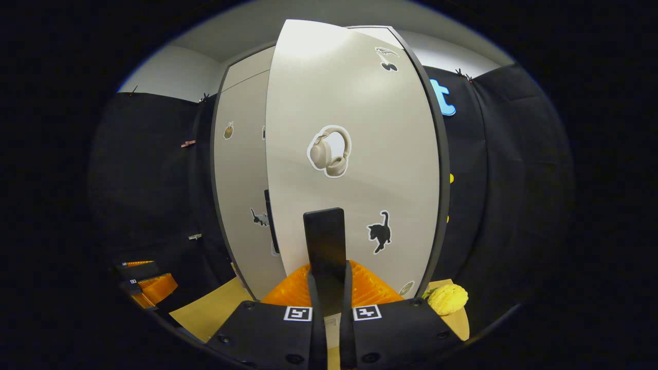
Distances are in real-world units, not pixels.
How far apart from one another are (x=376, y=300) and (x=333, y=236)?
57 millimetres

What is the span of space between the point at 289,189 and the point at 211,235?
90.8 centimetres

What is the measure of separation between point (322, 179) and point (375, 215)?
0.056m

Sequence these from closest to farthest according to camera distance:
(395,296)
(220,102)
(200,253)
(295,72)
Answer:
(395,296)
(295,72)
(220,102)
(200,253)

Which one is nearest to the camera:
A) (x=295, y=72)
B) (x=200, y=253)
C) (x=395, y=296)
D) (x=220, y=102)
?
(x=395, y=296)

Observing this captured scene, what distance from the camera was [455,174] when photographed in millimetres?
442

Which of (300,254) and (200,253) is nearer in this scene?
(300,254)

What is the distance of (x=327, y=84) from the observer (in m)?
0.114

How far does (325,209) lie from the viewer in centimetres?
10.7

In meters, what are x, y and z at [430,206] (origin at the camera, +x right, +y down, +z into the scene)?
(0.098, 0.019, 0.139)

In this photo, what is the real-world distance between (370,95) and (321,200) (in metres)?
0.111

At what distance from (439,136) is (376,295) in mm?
159

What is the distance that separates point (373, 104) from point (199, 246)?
3.669 ft

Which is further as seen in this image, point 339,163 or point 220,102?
point 220,102

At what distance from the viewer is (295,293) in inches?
3.14

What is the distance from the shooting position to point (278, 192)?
0.114 metres

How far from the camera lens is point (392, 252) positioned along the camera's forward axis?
13.9 cm

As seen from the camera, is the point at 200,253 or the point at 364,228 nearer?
the point at 364,228

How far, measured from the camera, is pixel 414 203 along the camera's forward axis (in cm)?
13.6

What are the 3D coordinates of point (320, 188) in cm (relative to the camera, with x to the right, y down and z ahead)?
(-0.8, -0.1, 12.1)

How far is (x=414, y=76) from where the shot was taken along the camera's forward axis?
0.385ft

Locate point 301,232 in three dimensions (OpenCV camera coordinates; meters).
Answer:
(-0.022, 0.037, 0.119)

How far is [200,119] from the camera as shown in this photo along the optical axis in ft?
2.194
